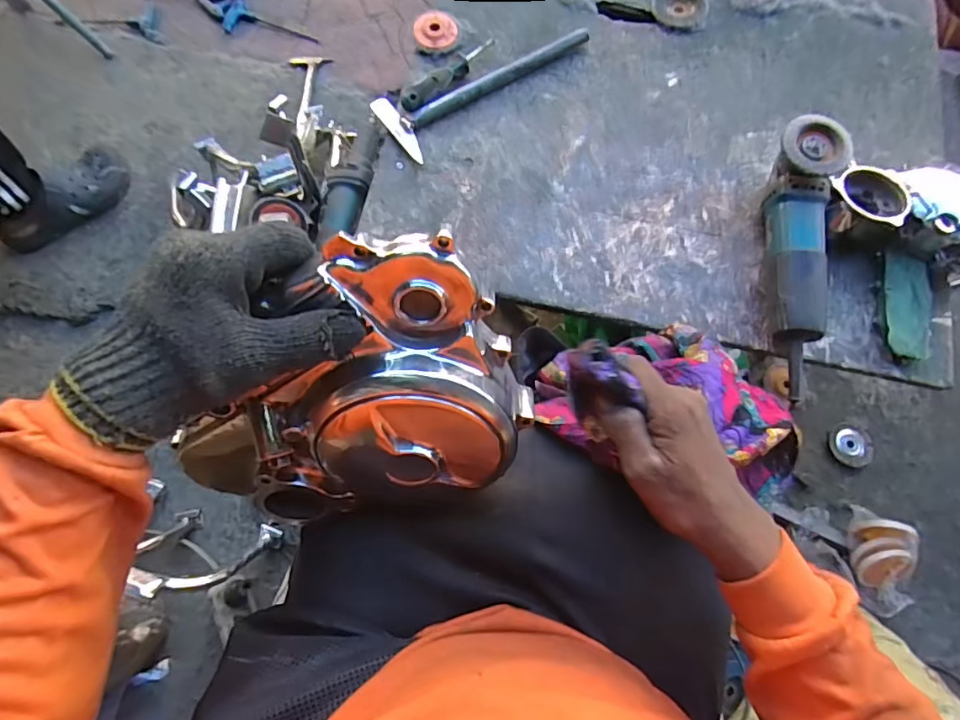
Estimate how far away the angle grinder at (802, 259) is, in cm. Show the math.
Opposite edges: (820, 114), (777, 393)
Actual size ≈ 33.6 cm
Size in pixels = √((820 - 777)² + (393 - 114)²) = 282 px
Focal length ≈ 510 px
Depth = focal length × actual size / size in pixels = 510 × 33.6 / 282 = 60.8 cm
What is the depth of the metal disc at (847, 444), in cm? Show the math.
Opposite edges: (827, 446), (872, 446)
Actual size ≈ 8.8 cm
Size in pixels = 872 - 827 = 45 px
Depth = focal length × actual size / size in pixels = 510 × 8.8 / 45 = 99.7 cm
